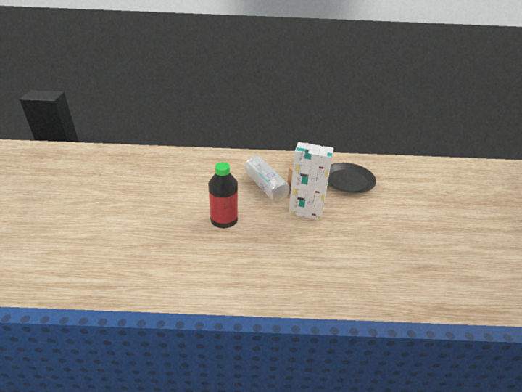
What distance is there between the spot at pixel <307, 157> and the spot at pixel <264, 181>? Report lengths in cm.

About 15.7 cm.

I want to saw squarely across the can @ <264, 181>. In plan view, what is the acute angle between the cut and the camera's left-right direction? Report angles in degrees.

About 31°.

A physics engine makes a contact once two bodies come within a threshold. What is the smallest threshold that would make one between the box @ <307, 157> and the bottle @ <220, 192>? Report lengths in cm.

About 11.6 cm.

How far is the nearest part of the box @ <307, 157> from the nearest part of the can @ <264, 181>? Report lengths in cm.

About 1.9 cm.

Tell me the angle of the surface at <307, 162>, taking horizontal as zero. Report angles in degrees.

About 90°.

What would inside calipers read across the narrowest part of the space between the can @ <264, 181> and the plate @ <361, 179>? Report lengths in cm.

About 10.7 cm.

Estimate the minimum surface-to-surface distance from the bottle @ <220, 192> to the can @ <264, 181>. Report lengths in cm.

About 8.6 cm.

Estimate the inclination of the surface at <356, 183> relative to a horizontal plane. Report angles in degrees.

About 0°.

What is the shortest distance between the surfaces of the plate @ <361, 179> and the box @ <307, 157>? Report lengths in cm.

About 7.5 cm.

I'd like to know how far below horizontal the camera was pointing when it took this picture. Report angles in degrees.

About 38°.

